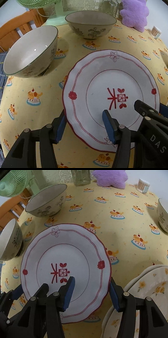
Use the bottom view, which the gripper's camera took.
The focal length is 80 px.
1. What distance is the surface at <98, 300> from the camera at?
90 millimeters
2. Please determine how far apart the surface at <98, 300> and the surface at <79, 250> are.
87 millimeters
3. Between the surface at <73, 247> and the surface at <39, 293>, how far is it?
101 millimeters
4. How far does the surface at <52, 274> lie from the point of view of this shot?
140 millimeters
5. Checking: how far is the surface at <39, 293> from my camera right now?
102 millimeters
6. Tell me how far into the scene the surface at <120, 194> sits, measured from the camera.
206 millimeters
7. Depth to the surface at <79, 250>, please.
139 millimeters
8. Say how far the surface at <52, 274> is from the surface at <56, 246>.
54 millimeters
